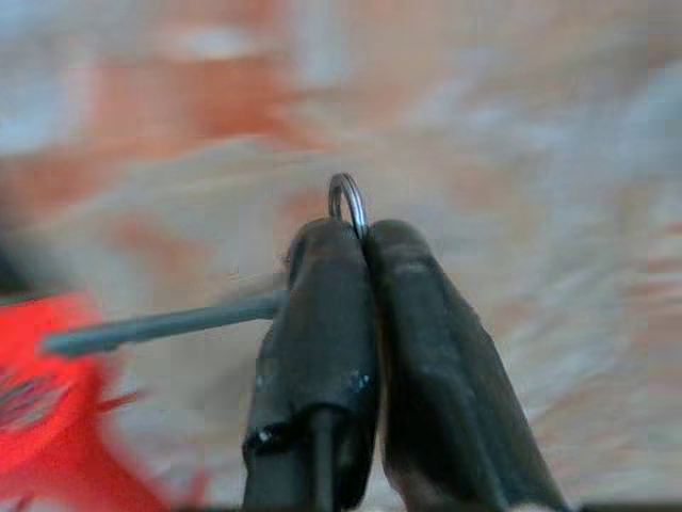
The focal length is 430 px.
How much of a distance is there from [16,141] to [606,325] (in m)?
0.30

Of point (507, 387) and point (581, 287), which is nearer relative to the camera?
point (507, 387)

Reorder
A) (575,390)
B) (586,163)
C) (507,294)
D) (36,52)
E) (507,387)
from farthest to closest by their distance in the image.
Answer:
(575,390) → (507,294) → (586,163) → (36,52) → (507,387)

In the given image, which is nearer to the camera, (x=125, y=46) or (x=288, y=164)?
(x=125, y=46)

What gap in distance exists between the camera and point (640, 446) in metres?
0.33

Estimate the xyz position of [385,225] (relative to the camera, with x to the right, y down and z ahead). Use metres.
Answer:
(0.010, -0.005, 0.092)

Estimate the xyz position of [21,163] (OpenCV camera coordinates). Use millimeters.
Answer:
(-125, -33, 168)

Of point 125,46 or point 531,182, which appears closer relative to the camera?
point 125,46

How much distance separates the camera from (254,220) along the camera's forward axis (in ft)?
0.62

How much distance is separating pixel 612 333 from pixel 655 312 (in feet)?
0.09

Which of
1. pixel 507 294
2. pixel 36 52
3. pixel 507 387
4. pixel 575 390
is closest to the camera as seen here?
pixel 507 387

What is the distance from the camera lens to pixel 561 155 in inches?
7.39

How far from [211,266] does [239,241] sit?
19 millimetres

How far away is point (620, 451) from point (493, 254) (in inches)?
9.39

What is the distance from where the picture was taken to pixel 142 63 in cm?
15.2

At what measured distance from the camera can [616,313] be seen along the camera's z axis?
0.24 m

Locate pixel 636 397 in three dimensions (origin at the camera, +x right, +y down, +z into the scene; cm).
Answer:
(20.3, 10.1, 29.2)

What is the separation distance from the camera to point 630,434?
1.041 ft

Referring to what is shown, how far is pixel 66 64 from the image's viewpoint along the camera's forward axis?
0.15 metres

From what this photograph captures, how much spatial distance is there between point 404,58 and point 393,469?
0.14m

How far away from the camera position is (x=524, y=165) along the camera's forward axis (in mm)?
189

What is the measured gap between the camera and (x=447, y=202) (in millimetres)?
194

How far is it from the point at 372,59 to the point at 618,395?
0.28m
